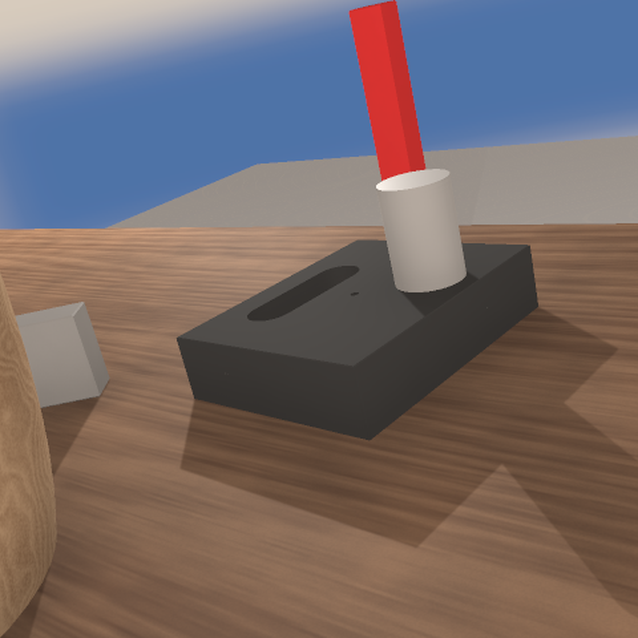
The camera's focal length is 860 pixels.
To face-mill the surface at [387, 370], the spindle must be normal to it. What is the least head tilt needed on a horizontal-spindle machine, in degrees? 0
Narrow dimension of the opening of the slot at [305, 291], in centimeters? 2.4
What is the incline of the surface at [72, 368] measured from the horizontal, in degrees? 90
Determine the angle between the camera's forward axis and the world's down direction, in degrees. 70
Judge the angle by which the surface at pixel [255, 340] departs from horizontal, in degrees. 0
